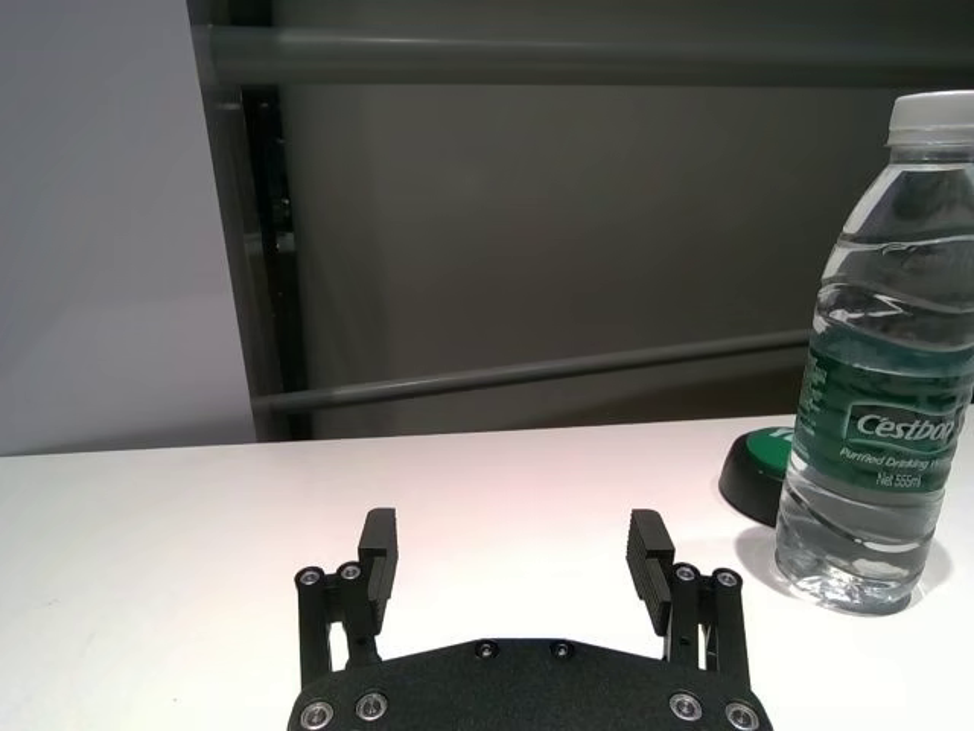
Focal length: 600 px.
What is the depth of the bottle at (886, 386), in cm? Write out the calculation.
True size ~ 22.4 cm
Edges: (847, 609), (939, 93)
Size in the image = sqrt((939 - 847)**2 + (609 - 93)**2) = 524 px
Distance from the camera = focal length * true size / size in the image = 600 * 22.4 / 524 = 25.6 cm
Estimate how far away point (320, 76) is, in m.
0.55
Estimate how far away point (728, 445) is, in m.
0.44
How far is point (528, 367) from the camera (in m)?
0.72
